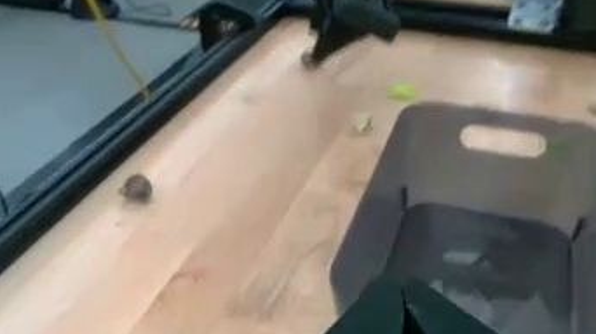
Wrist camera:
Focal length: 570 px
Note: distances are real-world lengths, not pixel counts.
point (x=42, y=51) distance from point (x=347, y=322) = 335cm
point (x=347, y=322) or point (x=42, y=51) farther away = Point (x=42, y=51)
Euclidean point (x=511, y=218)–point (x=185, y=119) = 32cm
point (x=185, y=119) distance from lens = 56cm
